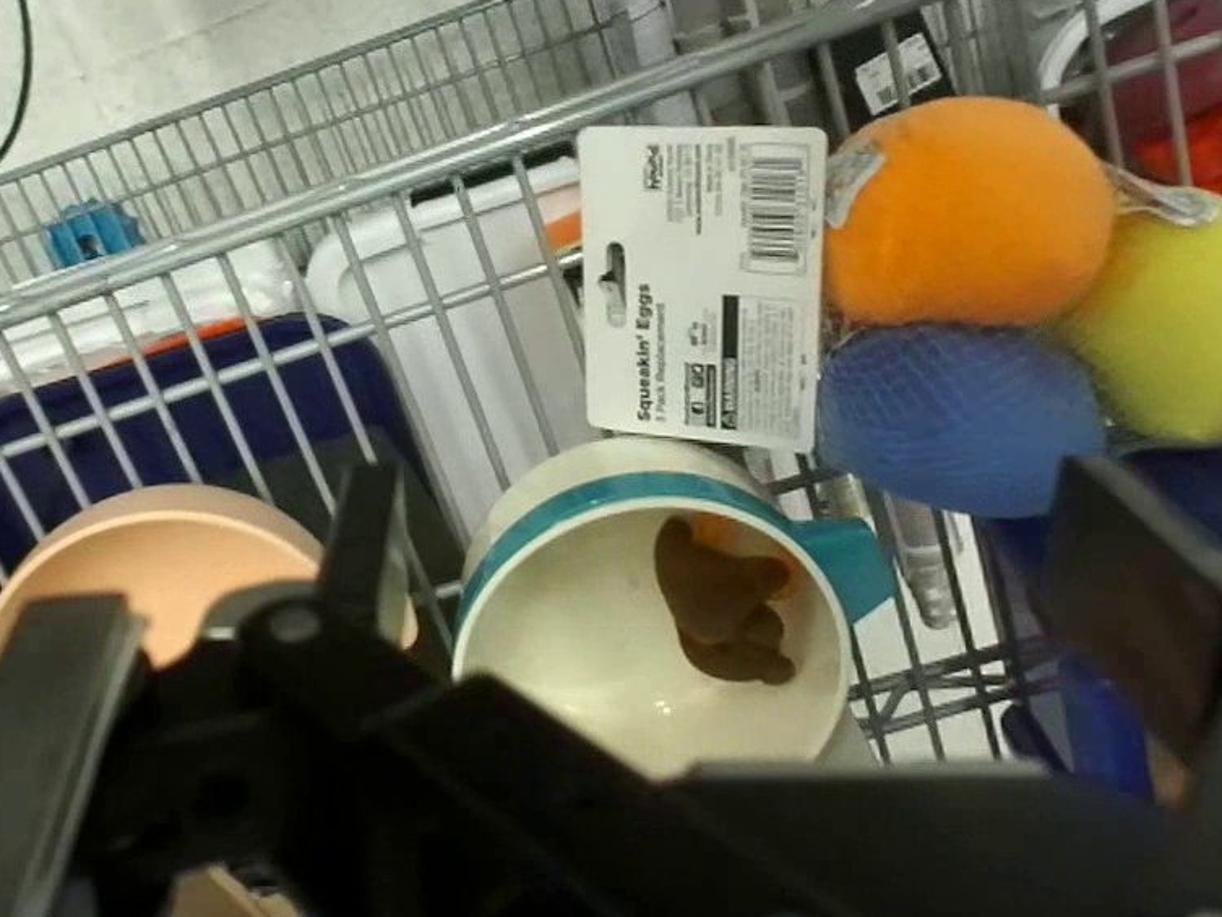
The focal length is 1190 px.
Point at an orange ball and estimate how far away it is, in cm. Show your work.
Pixel: (971, 236)
Edges: (968, 323), (971, 98)
Apparent size = sqrt((971 - 968)**2 + (323 - 98)**2) = 225 px
Actual size ~ 6.4 cm
Depth = focal length * actual size / apparent size = 1190 * 6.4 / 225 = 33.8 cm
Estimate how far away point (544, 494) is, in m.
0.377
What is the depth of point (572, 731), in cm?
9.4
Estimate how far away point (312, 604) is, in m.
0.119
